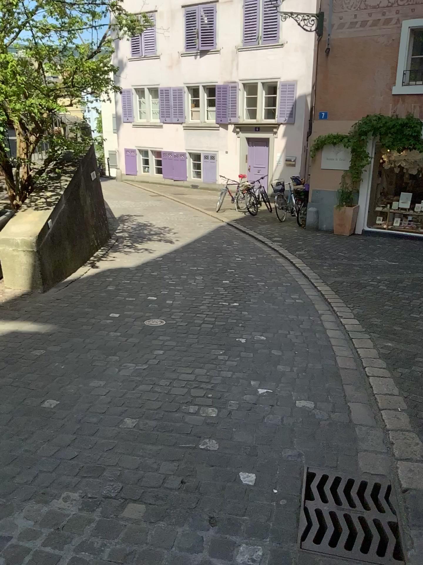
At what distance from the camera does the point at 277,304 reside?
4.97 metres

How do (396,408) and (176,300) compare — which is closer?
(396,408)

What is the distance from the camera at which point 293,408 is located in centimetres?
269

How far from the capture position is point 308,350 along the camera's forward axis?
3637 millimetres

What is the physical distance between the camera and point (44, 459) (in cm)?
219

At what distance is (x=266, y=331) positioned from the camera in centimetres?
409

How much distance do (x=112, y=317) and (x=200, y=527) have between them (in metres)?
2.77

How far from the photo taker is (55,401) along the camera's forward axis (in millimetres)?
2717

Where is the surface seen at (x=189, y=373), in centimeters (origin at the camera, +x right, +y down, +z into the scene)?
(-15, 62, 315)

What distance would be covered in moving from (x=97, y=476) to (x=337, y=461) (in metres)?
1.11

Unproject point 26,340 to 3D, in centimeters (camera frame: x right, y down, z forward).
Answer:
(-146, 46, 368)

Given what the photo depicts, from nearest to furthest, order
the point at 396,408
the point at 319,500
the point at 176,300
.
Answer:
the point at 319,500
the point at 396,408
the point at 176,300

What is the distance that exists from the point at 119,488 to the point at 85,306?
287cm

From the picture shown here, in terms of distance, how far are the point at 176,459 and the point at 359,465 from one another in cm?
85

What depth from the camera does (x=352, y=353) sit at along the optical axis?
359 centimetres

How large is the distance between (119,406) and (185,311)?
6.51ft

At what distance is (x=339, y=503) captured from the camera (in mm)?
1956

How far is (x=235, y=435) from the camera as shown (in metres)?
2.41

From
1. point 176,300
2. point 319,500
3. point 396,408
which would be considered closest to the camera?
point 319,500

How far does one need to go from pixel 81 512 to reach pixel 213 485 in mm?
552

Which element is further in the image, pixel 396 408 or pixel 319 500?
pixel 396 408

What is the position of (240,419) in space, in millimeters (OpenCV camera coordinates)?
(152, 756, 2557)
